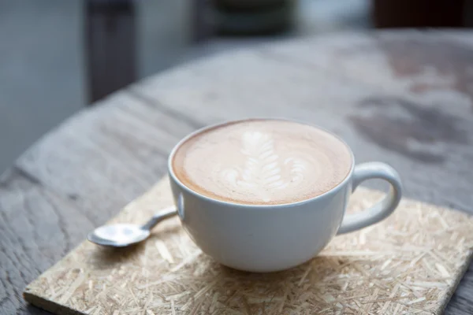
Please report the distance between the lens and the white ceramic cup. -> 45.2 cm or so.
Depth order question: does the cup rim come after the spoon handle located at <159, 217> going away from the camera? Reply YES or NO. -> NO.
How much distance separates the camera from the coffee? -> It's about 49.2 cm away.
What's the camera depth reading for point <426, 225>? -> About 53.7 cm.
What distance separates the coffee cup handle located at <379, 206> from the camera? -> I'd estimate 50.0 cm.
What is the direct line distance between the silver teaspoon located at <128, 231> and the coffee located at <262, 162>? -> Around 9.6 cm.
Tell me the distance from the viewpoint to point <256, 190>. -> Looks like 46.6 cm.
The silver teaspoon is how far from the camera? -> Maybe 52.2 cm.
